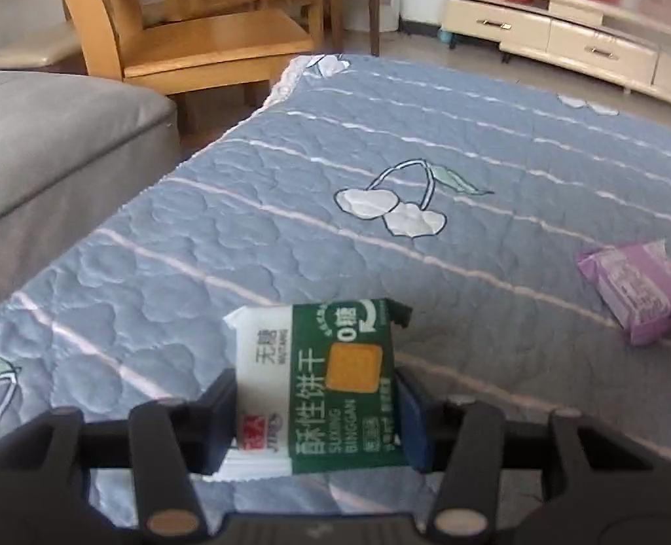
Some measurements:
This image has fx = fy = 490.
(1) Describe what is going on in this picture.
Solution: A black gripper is at a green and white packet of biscuits on a blue quilted cover with a cherry pattern, with a purple packet off to the right and furniture in the background.
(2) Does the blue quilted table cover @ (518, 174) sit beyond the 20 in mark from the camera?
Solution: no
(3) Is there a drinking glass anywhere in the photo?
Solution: No, there isn't.
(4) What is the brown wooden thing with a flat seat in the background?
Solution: It is a wooden chair.
